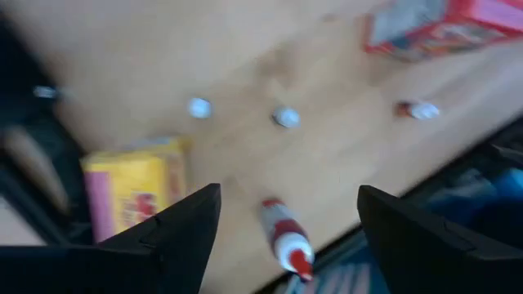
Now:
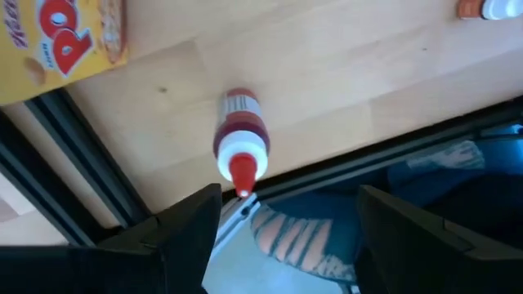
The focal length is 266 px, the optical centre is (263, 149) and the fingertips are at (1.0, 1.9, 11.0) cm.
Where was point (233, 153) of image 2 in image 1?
[288, 252]
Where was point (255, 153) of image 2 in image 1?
[302, 247]
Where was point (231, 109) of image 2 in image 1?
[272, 216]
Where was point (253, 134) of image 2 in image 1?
[295, 233]
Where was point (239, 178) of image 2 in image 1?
[299, 268]
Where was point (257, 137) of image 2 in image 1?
[298, 235]
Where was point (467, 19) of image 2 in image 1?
[405, 116]
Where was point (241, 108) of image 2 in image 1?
[279, 215]
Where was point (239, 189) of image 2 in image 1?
[302, 275]
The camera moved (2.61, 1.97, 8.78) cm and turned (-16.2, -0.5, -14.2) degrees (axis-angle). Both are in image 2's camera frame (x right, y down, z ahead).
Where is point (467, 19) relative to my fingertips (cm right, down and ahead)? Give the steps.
In image 1: (405, 116)
Lens distortion: small
With the camera's turn undone = (405, 116) rotated by (16.2, 0.5, 14.2) degrees = (430, 75)
Shift in y = 75 - 19 = 56 px
Pixels from centre = 75 - 149 = -74 px
Depth = (focal length * move down - pixels from centre * move ahead) / shift = (266 * 1.97 - (-74) * 8.78) / 56 = (524.02 - (-649.72)) / 56 = 1173.74 / 56 = 21.0 cm
Right of the camera: about 16.4 cm
Down from the camera: about -10.4 cm
From the fingertips = (right, down, depth) - fingertips = (16.4, -10.4, 21.0) - (1.0, 1.9, 11.0) = (15.4, -12.3, 10.0) cm
Between the fingers? no
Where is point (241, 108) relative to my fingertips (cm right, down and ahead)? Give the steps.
In image 1: (279, 215)
Lens distortion: small
With the camera's turn undone = (279, 215) rotated by (16.2, 0.5, 14.2) degrees = (274, 141)
Shift in x = 274 - 241 = 33 px
Pixels from centre = 274 - 263 = 11 px
Depth = (focal length * move right - pixels from centre * move ahead) / shift = (266 * 2.61 - 11 * 8.78) / 33 = (694.26 - 96.58) / 33 = 597.68 / 33 = 18.1 cm
Right of the camera = (x - centre x) * depth / focal length = (241 - 263) * 18.1 / 266 = -1.5 cm
Down from the camera = (y - centre y) * depth / focal length = (108 - 149) * 18.1 / 266 = -2.8 cm
From the fingertips = (right, down, depth) - fingertips = (-1.5, -2.8, 18.1) - (1.0, 1.9, 11.0) = (-2.5, -4.7, 7.1) cm
Between the fingers? no
